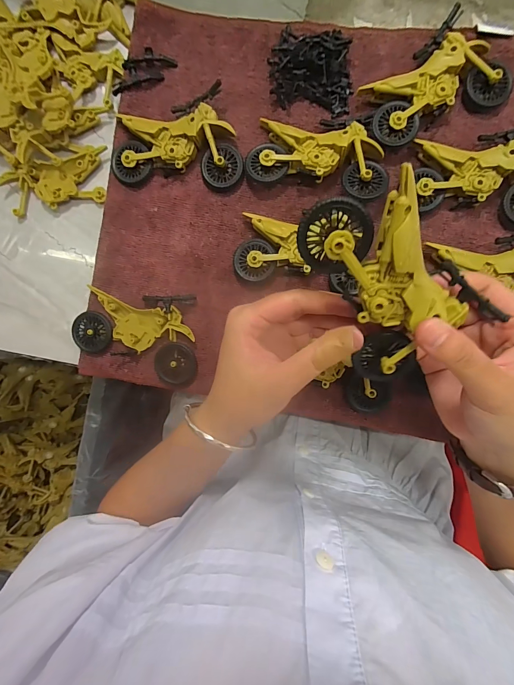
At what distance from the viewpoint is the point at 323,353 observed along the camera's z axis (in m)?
0.179

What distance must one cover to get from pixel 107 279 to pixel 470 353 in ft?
0.944

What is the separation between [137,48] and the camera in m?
0.285

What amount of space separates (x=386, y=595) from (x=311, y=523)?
0.055 m

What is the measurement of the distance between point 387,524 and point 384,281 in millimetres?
186

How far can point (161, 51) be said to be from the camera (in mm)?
287

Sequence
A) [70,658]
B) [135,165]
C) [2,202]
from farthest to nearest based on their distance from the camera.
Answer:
[2,202] → [135,165] → [70,658]

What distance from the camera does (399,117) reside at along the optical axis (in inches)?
10.02

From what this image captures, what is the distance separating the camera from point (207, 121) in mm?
267

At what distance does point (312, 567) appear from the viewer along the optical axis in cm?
19.1

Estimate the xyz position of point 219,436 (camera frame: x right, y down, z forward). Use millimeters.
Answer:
(-25, 63, 213)

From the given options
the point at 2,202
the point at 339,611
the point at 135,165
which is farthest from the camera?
the point at 2,202

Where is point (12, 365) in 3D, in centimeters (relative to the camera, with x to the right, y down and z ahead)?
(-43.4, 4.2, 56.5)

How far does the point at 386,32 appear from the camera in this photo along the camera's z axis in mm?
272

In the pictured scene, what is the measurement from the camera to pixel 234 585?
176mm

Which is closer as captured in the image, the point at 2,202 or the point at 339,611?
the point at 339,611

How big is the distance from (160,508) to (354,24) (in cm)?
45.0

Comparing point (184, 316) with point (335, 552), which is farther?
point (184, 316)

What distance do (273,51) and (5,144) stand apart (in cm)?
25.7

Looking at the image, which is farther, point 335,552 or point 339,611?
point 335,552

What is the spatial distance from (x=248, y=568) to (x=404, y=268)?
0.189m

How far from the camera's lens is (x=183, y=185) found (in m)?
0.289

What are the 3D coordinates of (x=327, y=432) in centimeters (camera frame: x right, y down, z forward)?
(8.1, 10.4, 36.9)
